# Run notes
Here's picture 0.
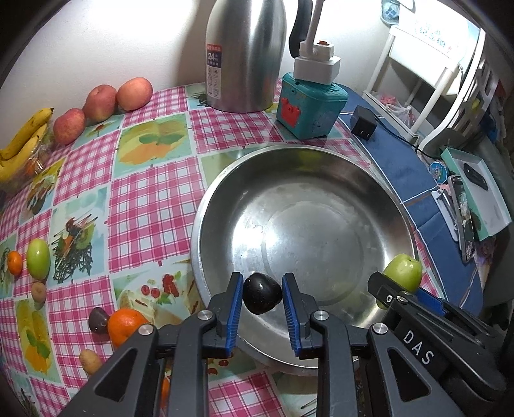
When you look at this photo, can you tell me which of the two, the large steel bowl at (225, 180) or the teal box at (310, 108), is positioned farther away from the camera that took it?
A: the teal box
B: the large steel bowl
A
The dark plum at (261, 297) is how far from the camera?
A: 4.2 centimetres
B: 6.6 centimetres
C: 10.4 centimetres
C
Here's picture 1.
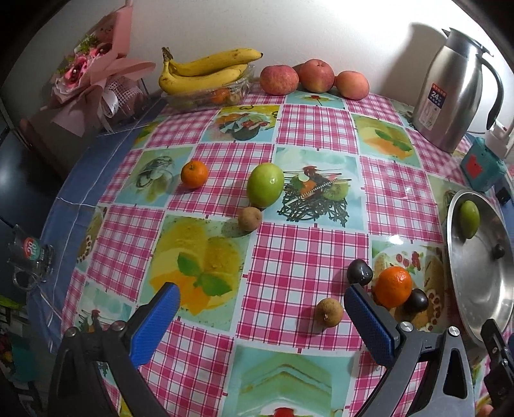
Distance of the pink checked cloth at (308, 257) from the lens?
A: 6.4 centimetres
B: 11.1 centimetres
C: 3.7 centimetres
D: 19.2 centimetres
D
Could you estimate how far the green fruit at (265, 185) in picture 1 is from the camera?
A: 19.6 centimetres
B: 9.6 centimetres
A
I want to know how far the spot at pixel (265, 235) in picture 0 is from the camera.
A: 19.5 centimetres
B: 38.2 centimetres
A
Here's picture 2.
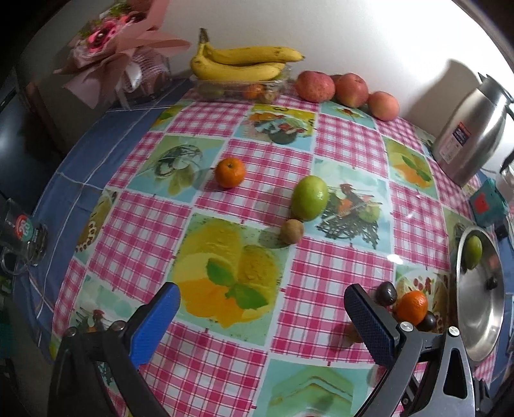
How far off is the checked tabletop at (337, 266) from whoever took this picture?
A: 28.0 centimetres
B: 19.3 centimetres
B
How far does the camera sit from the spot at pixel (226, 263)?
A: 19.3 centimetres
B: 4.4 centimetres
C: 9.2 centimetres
A
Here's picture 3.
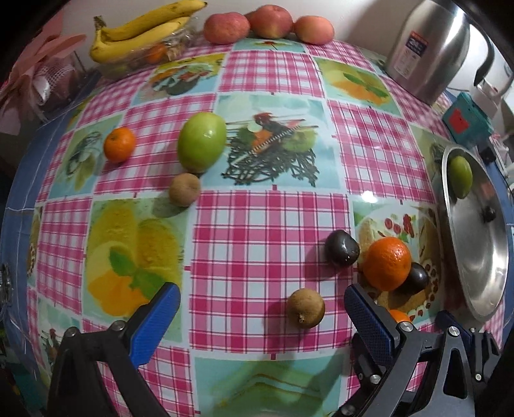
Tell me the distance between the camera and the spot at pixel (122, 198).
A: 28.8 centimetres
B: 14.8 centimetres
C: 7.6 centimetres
B
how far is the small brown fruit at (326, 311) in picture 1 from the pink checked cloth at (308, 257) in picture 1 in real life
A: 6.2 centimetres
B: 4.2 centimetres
A
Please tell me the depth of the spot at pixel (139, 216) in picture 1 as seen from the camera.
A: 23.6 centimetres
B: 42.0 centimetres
A
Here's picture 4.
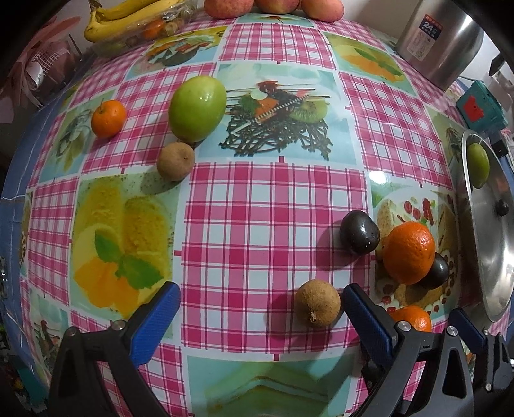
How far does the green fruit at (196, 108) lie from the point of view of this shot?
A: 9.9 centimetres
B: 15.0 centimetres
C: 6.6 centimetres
A
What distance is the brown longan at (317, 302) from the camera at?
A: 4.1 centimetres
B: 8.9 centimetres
B
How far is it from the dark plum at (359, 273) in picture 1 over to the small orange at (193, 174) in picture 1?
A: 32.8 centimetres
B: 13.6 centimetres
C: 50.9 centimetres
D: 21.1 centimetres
D
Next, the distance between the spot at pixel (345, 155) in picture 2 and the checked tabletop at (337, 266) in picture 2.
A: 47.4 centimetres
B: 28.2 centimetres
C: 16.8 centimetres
C
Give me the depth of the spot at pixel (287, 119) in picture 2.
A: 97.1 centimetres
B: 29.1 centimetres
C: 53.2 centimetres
B
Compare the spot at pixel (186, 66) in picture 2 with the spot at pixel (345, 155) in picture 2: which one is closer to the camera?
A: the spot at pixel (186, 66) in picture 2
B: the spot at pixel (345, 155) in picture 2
B
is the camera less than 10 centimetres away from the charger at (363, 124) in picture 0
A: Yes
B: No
B
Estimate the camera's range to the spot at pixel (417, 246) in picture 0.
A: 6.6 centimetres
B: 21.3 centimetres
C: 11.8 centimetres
B
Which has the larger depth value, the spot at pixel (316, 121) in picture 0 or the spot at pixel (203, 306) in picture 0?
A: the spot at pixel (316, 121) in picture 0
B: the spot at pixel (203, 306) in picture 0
A
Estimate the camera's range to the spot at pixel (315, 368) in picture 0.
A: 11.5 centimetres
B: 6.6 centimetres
A
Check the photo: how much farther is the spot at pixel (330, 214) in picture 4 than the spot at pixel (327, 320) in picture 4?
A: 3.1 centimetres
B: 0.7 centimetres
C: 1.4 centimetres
A
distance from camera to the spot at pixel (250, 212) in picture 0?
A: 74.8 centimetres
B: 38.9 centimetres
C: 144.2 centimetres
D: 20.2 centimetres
D
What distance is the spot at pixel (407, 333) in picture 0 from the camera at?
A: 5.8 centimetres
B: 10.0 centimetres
A
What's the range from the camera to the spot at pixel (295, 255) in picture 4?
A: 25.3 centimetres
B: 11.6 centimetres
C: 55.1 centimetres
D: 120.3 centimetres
B
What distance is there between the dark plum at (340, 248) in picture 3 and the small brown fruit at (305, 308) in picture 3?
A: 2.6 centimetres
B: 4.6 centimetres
B
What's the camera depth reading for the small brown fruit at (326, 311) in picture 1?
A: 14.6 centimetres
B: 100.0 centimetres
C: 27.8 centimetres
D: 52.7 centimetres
A
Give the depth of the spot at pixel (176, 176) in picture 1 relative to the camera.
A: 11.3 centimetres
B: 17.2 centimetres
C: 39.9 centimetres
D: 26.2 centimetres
D
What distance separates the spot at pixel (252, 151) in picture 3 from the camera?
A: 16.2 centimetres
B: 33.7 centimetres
A
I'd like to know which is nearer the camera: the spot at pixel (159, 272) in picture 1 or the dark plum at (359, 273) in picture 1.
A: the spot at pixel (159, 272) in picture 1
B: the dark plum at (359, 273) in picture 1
B
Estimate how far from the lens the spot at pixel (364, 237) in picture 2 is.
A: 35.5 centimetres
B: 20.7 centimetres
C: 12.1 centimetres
B
